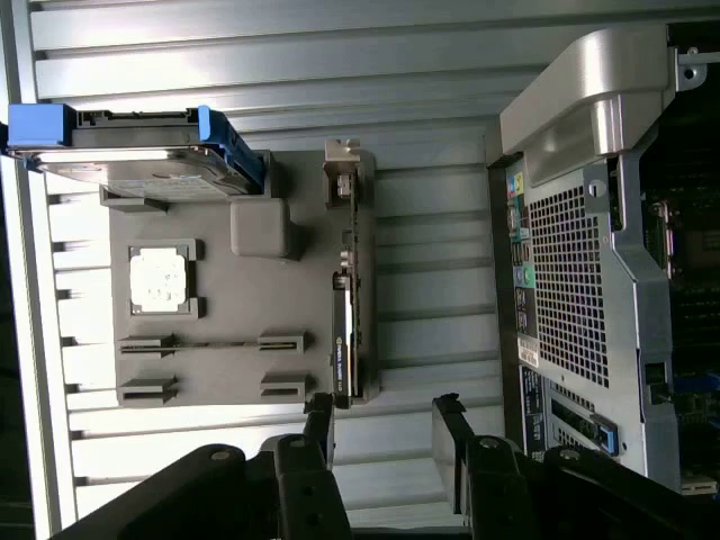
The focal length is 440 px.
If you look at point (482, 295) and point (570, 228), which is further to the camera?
point (482, 295)

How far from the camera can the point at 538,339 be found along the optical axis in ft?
1.046

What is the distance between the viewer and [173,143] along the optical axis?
8.43 inches

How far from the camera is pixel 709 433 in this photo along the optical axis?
14.17 inches

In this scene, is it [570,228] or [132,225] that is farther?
[132,225]

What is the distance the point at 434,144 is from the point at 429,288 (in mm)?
120

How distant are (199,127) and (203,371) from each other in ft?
0.734

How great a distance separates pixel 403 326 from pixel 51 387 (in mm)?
301

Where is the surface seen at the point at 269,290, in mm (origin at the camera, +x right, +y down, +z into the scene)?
(-74, 13, 366)

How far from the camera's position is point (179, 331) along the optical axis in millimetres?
363

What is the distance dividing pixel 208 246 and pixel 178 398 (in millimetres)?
128

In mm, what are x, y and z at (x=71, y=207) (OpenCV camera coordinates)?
(-240, -57, 367)

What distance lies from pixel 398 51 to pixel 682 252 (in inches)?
11.19

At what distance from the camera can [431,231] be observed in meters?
0.371

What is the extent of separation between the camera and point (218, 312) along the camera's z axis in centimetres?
36.4

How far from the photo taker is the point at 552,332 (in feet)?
0.981

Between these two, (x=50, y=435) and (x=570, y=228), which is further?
(x=50, y=435)

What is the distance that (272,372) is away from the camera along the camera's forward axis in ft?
1.198

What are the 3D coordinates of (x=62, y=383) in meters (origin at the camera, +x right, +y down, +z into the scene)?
(-0.250, 0.091, 0.370)

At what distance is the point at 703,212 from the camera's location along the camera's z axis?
0.355 m

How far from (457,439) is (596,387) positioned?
0.167 meters
